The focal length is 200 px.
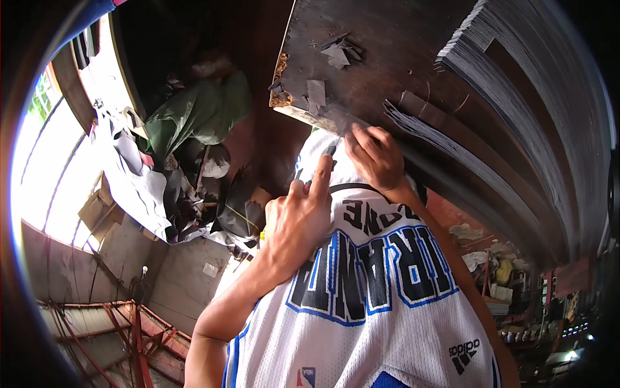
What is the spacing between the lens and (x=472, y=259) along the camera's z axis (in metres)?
2.145

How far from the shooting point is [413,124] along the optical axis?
268mm

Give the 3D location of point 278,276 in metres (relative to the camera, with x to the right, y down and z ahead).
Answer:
(-0.052, 0.100, 0.226)

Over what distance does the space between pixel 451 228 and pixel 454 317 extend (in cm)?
233.5

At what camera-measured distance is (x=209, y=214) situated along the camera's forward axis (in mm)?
2270

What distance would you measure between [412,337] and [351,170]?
0.992ft

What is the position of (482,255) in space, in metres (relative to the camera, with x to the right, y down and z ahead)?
(2.221, 0.830, 1.956)

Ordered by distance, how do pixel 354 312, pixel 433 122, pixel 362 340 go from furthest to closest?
pixel 433 122 → pixel 354 312 → pixel 362 340

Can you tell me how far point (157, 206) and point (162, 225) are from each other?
0.187m

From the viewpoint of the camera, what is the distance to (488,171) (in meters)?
0.270

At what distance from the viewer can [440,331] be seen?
121 mm

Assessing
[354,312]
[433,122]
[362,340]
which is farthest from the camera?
[433,122]

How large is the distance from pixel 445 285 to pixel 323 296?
12.5 centimetres

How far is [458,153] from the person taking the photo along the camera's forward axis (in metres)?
0.274

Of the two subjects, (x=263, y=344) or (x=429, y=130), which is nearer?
(x=263, y=344)

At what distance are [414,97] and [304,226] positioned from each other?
9.29 inches

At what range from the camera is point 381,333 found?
0.416 ft

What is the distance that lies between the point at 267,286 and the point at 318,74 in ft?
1.037

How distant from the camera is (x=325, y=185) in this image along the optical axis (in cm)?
23.5

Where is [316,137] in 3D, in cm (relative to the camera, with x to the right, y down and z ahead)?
(-1.1, -14.6, 49.4)

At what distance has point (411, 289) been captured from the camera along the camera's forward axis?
0.159 m
